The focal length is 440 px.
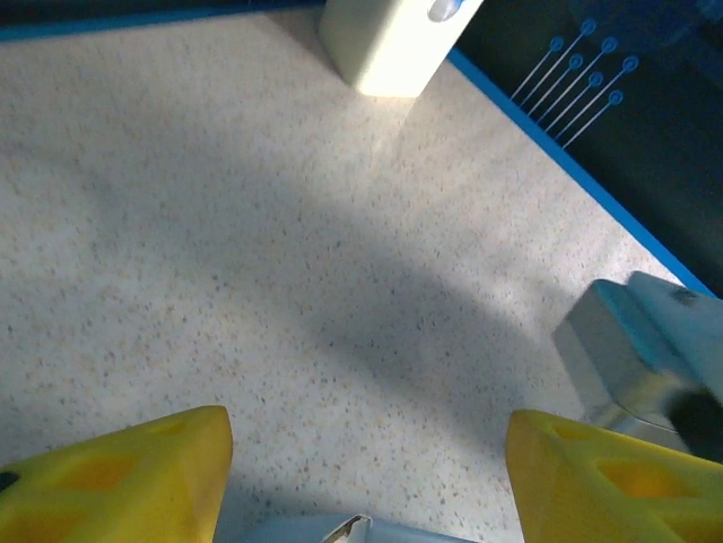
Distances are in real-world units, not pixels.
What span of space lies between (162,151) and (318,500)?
0.283 meters

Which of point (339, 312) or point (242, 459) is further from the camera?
point (339, 312)

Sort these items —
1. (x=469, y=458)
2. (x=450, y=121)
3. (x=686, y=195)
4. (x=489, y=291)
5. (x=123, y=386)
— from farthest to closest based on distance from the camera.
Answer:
(x=686, y=195) → (x=450, y=121) → (x=489, y=291) → (x=469, y=458) → (x=123, y=386)

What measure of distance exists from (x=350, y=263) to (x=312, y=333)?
7.6cm

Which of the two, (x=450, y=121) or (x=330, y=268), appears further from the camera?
(x=450, y=121)

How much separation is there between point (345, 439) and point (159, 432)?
229 mm

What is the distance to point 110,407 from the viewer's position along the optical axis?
24.4cm

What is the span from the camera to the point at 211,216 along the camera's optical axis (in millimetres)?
337

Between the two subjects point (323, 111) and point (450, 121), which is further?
point (450, 121)

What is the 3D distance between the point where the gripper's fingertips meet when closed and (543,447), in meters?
0.036

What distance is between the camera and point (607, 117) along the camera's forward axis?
0.613 metres

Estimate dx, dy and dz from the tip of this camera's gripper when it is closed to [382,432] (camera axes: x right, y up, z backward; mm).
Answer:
(13, -77, -210)

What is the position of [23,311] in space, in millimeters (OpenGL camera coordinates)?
(-195, -24, -251)

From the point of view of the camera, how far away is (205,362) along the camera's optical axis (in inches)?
10.96

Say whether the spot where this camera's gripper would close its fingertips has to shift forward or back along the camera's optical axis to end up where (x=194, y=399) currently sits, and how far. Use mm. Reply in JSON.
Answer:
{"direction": "forward", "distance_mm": 171}

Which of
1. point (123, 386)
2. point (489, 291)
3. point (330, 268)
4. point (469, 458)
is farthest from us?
point (489, 291)

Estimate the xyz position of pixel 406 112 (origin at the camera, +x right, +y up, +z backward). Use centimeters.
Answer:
(5.3, 18.9, -52.5)

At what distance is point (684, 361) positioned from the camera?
9.3cm

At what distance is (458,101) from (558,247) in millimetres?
239

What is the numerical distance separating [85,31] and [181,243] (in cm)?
24.9

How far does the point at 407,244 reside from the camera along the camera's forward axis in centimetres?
40.9

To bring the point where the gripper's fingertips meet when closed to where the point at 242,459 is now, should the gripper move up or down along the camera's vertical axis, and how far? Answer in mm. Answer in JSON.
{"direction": "down", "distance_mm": 77}

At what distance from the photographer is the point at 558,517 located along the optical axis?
69mm

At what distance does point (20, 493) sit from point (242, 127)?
0.382 meters

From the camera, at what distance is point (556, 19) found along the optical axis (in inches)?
23.47

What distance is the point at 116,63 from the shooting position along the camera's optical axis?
0.377 m

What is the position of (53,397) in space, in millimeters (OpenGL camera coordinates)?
(-167, -69, -236)
